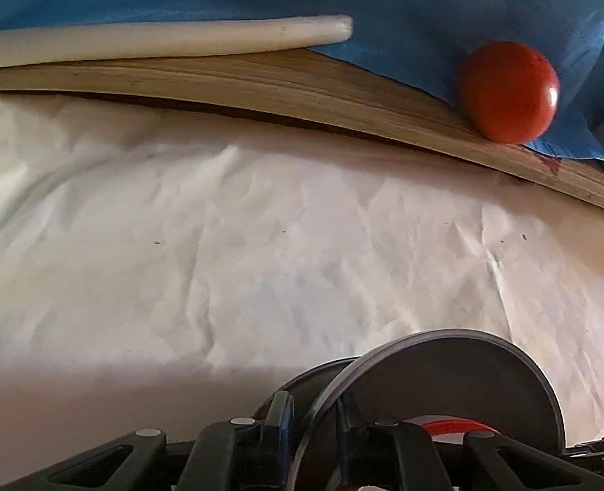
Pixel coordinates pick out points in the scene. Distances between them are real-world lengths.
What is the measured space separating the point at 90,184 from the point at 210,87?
0.299 feet

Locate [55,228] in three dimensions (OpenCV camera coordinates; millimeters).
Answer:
(-139, -13, 219)

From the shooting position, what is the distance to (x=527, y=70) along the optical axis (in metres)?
0.234

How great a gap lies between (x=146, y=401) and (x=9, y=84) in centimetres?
19.4

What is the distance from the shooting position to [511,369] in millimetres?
159

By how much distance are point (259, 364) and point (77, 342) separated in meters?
0.094

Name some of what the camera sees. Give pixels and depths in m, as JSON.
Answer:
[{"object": "red tomato", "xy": [509, 91], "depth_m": 0.240}, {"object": "white stick", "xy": [153, 41], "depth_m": 0.211}]

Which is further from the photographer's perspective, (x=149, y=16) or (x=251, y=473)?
(x=149, y=16)

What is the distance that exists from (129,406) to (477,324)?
21.8 centimetres

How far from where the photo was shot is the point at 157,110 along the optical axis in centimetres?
27.1

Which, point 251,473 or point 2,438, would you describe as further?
point 2,438

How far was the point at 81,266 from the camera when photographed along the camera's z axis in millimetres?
213

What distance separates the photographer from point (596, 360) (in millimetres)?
290

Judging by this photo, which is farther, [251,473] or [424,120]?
[424,120]

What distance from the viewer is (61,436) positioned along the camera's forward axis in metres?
0.163

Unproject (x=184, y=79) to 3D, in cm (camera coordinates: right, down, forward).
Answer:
(-6.4, -9.3, 22.3)

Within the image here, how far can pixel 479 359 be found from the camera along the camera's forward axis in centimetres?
16.1

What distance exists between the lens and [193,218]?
0.820ft
